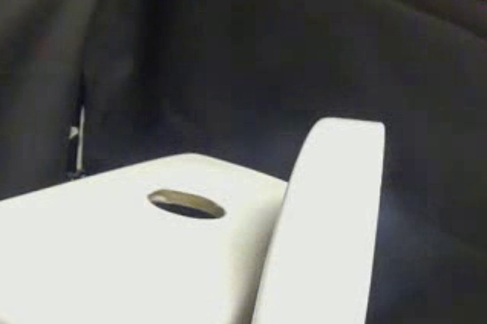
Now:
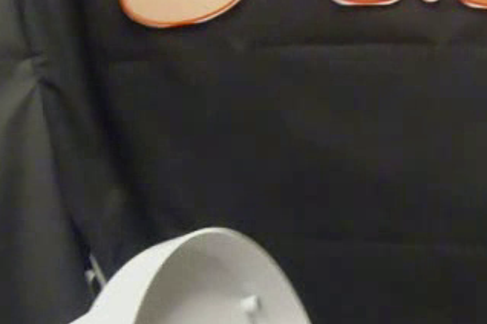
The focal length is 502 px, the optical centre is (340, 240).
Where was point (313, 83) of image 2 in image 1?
[383, 37]
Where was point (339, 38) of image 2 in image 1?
[429, 8]
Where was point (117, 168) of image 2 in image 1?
[145, 43]
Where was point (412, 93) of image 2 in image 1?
[467, 84]
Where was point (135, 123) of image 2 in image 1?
[190, 6]
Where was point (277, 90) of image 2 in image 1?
[346, 31]
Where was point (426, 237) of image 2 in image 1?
[411, 217]
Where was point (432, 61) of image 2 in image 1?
out of view
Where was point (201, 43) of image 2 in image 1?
out of view
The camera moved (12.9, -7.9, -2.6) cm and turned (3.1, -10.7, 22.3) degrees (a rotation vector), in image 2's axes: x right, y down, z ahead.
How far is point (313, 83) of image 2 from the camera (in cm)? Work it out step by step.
In image 1: (383, 37)
Lens distortion: too large to triangulate
Depth by eye ≈ 91.3 cm
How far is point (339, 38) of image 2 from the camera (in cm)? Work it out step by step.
In image 1: (429, 8)
Lens distortion: too large to triangulate
Depth by eye ≈ 88.0 cm
